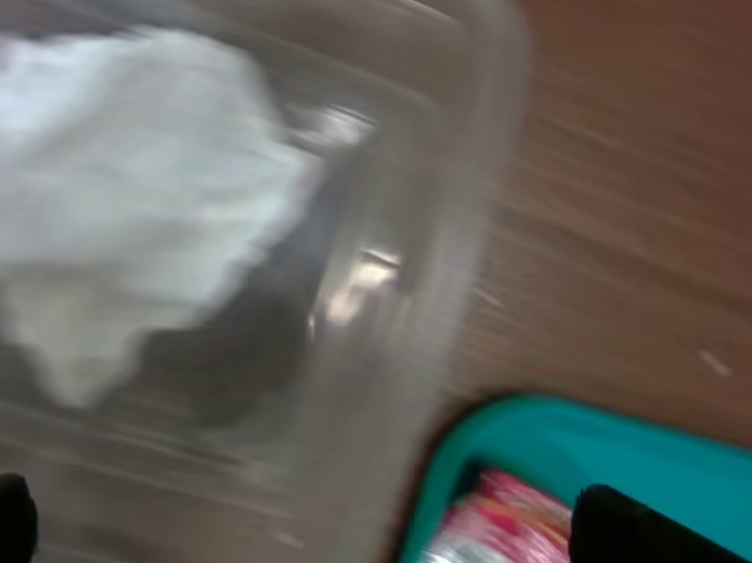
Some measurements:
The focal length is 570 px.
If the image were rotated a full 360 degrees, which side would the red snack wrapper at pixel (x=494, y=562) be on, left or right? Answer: right
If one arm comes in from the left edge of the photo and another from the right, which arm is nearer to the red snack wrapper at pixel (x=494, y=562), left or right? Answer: right
